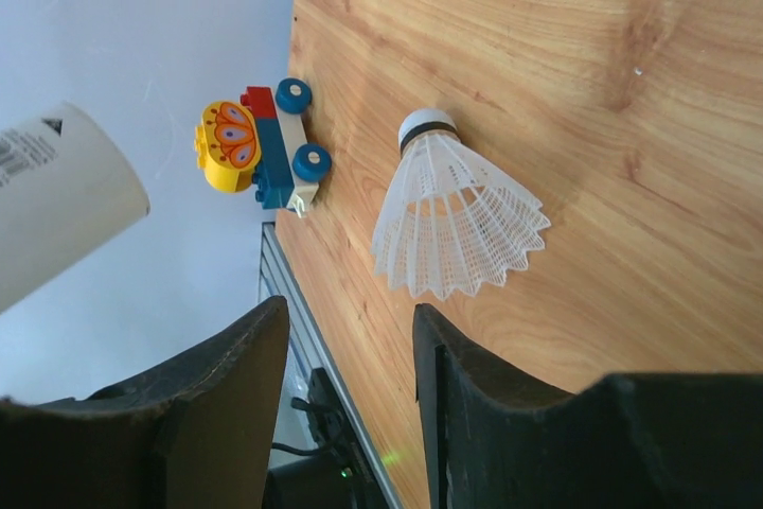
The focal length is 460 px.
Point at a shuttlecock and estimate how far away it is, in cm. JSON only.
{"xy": [460, 220], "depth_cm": 20.0}
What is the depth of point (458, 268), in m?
0.195
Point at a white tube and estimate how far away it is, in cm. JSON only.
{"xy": [36, 193], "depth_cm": 17.8}
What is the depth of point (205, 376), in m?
0.082
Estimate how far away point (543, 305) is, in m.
0.170
